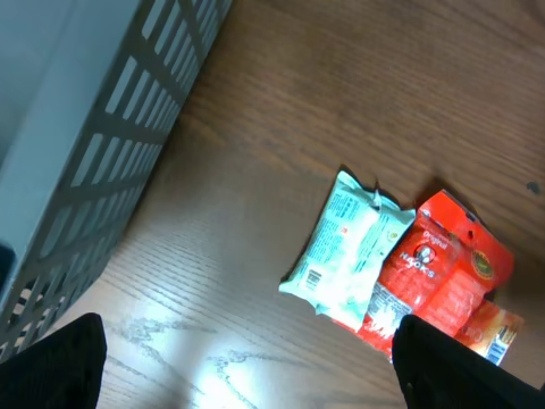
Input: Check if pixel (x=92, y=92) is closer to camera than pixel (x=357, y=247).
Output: Yes
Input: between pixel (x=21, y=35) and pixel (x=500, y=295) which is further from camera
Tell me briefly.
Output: Pixel (x=500, y=295), I'd say.
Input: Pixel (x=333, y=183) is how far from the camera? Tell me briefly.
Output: Maybe 14.7 in.
